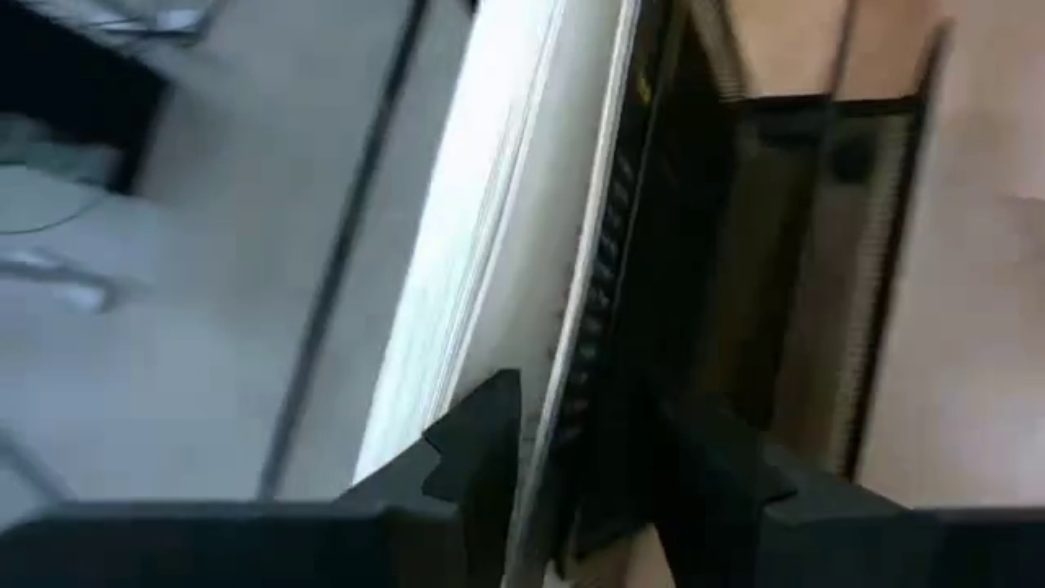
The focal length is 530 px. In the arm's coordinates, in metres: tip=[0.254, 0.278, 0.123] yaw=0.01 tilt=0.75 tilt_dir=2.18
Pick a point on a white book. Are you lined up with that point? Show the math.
White book: pixel (492, 245)
Going straight down, the gripper lands at: (584, 394)
Offset right in the picture: about -0.009 m
Offset up in the picture: about 0.027 m
Picture right, in the arm's axes = (cos(yaw), sin(yaw)) = (cos(0.01), sin(0.01)) = (1.000, 0.010)
Picture up, in the arm's axes = (-sin(yaw), cos(yaw)) = (-0.010, 1.000)
Move = offset right * picture right + offset up * picture up = -0.009 * (1.000, 0.010) + 0.027 * (-0.010, 1.000) = (-0.009, 0.027) m
Goal = tip + move = (0.254, 0.278) + (-0.009, 0.027) = (0.245, 0.305) m
Distance to move = sqrt((-0.009)^2 + 0.027^2) = 0.028 m
Lined up (within 0.02 m)? 0.028 >= 0.02, so no
